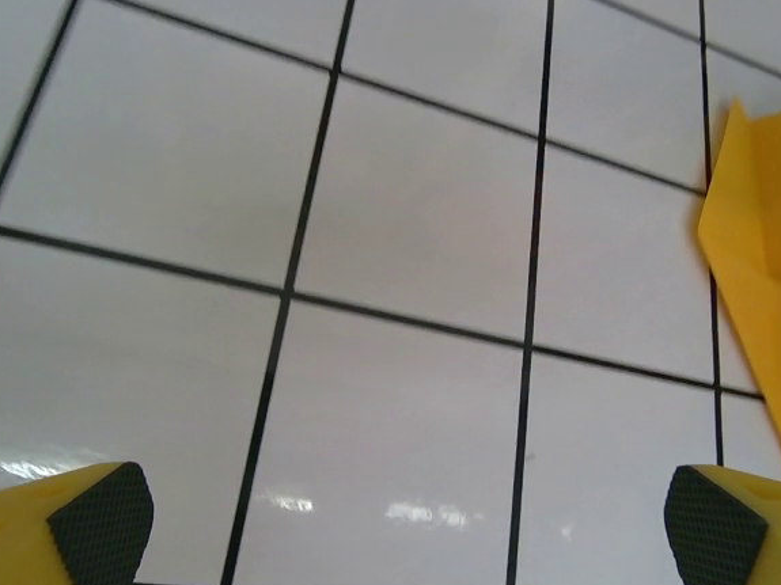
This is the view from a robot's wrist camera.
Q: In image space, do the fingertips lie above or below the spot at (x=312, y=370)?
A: below
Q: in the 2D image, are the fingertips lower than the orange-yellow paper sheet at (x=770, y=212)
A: yes
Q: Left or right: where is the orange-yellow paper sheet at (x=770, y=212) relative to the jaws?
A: right
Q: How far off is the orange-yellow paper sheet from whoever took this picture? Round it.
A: 28 cm
